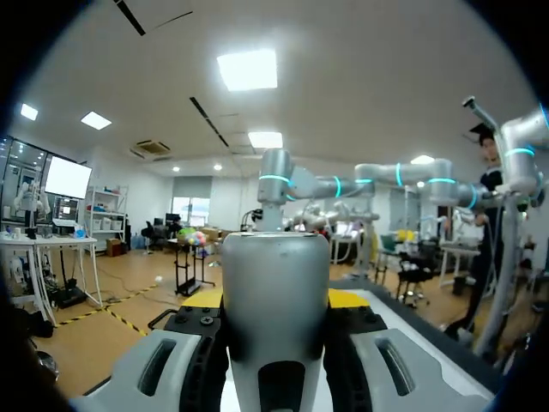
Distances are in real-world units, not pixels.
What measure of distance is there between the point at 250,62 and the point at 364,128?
209.4 cm

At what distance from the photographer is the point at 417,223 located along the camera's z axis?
13.003 feet

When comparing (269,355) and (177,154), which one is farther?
(177,154)

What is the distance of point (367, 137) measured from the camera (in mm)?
2826

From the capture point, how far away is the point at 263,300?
67mm

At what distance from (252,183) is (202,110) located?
10.010 ft

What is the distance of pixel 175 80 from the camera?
1474mm

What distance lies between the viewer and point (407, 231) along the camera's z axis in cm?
393.8

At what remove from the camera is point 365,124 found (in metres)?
2.409

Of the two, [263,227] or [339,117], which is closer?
[263,227]

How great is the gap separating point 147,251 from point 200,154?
297.2 cm

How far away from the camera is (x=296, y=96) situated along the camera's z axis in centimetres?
201.2

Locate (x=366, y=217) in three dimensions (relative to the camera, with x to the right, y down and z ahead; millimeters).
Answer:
(1043, 62, 1985)

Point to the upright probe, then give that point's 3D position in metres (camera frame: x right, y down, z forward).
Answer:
(274, 267), at (-0.002, 0.021, 0.068)

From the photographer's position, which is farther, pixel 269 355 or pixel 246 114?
pixel 246 114

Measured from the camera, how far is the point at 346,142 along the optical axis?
316.0 centimetres

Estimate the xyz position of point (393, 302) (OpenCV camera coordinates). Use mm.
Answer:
(419, 331, 510)

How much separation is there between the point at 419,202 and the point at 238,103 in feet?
16.608
